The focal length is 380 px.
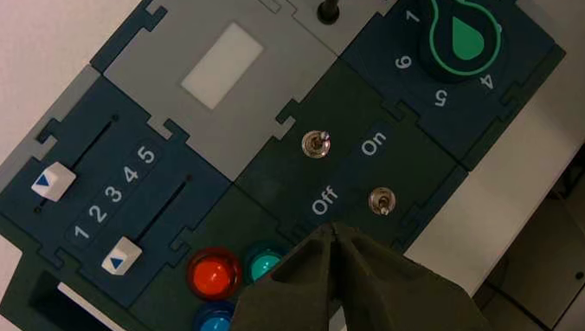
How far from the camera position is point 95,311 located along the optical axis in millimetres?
267

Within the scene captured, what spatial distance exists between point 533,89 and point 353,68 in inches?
4.59

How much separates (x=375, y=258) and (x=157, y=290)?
17.1 cm

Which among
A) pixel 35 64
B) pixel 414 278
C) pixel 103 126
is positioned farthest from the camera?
pixel 35 64

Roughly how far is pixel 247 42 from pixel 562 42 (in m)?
0.200

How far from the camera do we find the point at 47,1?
12.20 inches

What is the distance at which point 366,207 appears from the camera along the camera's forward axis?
23.0 centimetres

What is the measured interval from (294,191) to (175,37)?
0.380ft

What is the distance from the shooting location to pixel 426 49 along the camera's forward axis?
8.52 inches

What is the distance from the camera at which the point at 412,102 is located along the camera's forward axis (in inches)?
9.06

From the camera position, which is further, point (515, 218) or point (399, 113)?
point (515, 218)

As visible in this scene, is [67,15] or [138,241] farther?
[67,15]

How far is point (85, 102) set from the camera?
0.226m

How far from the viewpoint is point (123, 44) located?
0.226 m

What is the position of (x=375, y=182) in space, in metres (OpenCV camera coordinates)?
(0.051, 0.011, 0.230)

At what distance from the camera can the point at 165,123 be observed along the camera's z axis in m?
0.227

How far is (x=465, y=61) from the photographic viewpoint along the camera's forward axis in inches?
8.27

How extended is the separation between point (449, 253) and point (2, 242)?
0.373 meters

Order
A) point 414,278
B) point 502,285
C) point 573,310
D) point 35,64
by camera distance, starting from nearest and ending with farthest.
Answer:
1. point 414,278
2. point 35,64
3. point 573,310
4. point 502,285

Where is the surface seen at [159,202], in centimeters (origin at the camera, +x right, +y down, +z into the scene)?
(-7.9, 2.2, 22.7)

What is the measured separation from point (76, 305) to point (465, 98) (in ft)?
0.927

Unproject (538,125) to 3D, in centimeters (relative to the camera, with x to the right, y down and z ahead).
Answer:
(21.8, -3.6, 32.1)
